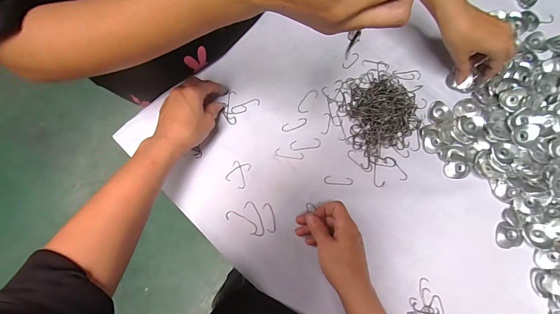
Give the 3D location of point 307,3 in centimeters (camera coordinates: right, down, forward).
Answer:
(1.7, -9.5, 18.9)

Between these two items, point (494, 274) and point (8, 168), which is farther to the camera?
point (8, 168)

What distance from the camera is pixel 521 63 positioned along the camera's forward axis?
48.9 cm

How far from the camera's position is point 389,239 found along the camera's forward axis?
0.42 m

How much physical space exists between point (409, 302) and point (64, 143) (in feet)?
4.91

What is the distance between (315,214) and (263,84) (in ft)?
0.72

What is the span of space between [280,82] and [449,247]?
340 mm

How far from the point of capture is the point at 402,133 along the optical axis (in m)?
0.46

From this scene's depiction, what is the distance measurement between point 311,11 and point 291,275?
1.071 ft

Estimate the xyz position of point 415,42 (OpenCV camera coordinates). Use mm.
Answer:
(220, -186, 497)

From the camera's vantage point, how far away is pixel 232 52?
0.49 metres

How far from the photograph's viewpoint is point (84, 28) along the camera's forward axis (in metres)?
0.24

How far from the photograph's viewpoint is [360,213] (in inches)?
17.04

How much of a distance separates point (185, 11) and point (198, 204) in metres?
0.27

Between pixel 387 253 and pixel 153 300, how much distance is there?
1023 mm

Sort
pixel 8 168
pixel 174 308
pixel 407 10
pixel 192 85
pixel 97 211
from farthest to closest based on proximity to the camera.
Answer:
pixel 8 168 → pixel 174 308 → pixel 192 85 → pixel 97 211 → pixel 407 10

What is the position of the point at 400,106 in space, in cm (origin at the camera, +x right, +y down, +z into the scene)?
(16.7, -7.1, 42.4)

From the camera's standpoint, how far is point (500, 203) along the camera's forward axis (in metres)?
0.44

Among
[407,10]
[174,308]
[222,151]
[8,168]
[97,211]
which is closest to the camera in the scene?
[407,10]

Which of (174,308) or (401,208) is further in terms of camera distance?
(174,308)

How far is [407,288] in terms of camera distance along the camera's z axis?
1.348ft

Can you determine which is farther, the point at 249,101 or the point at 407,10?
the point at 249,101

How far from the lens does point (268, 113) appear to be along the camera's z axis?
0.47 metres
